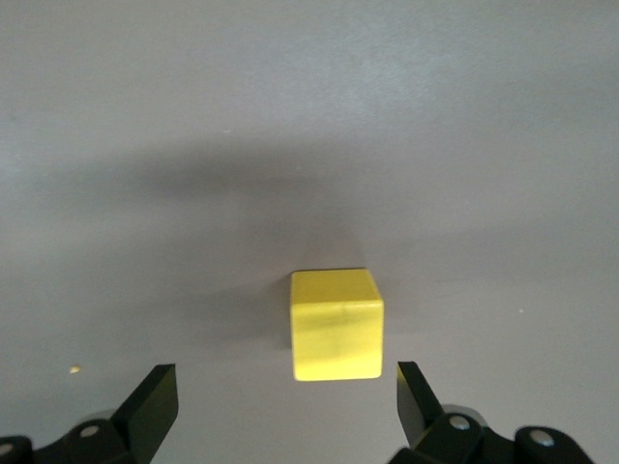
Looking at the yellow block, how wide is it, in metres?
0.050 metres
